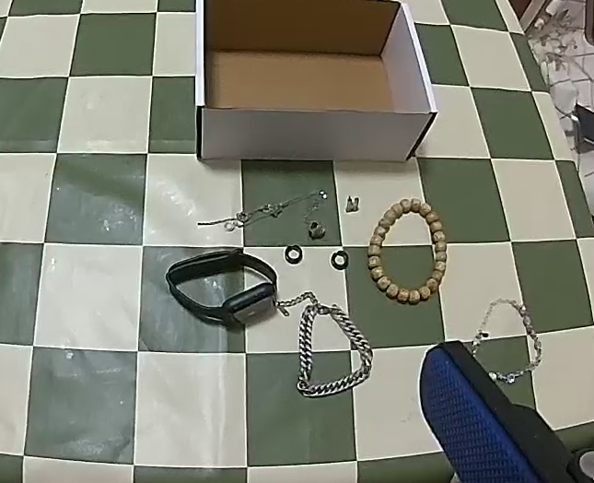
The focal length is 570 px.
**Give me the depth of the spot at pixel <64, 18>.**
45.8 cm

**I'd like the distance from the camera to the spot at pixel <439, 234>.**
42.8 cm

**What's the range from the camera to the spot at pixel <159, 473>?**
33.3 cm

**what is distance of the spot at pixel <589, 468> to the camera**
7.6 cm

